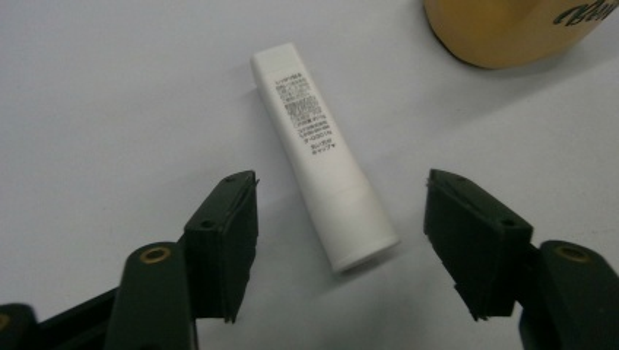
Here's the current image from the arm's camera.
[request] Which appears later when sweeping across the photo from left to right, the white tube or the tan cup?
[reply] the tan cup
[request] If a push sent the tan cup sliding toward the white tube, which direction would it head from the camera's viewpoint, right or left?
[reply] left
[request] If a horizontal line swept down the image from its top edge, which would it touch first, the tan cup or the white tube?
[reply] the tan cup
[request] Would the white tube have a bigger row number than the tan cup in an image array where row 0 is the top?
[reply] yes
